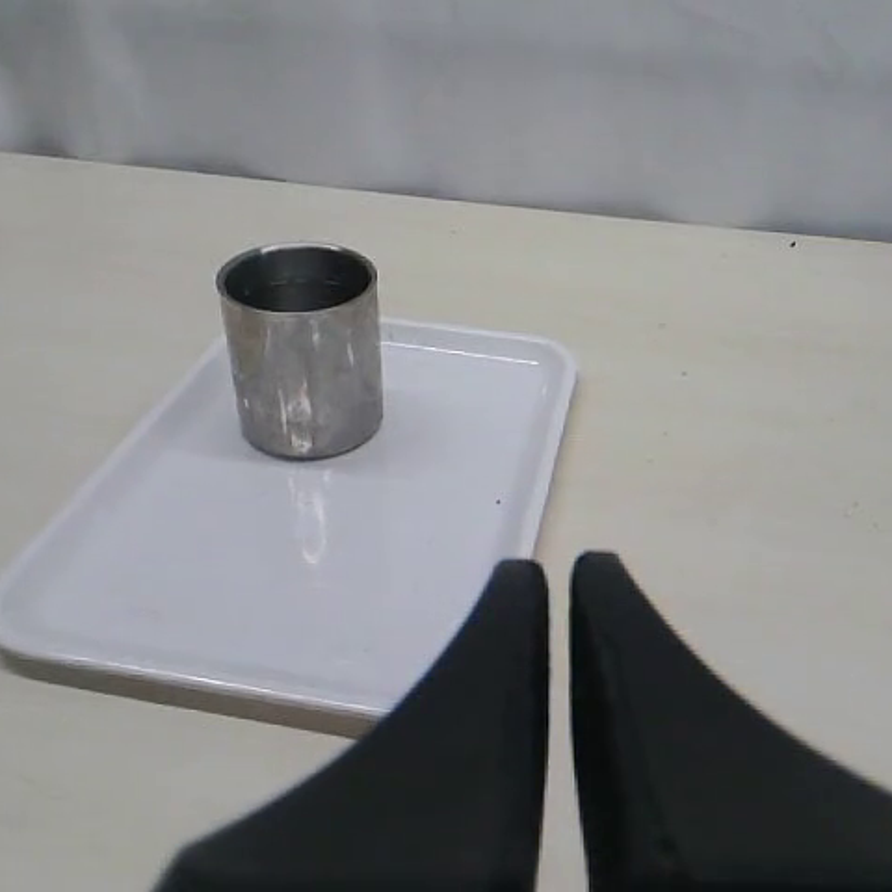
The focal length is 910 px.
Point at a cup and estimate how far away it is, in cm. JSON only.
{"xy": [303, 329], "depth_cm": 39.3}
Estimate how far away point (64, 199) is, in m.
0.658
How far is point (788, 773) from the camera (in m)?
0.068
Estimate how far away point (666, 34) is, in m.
0.642
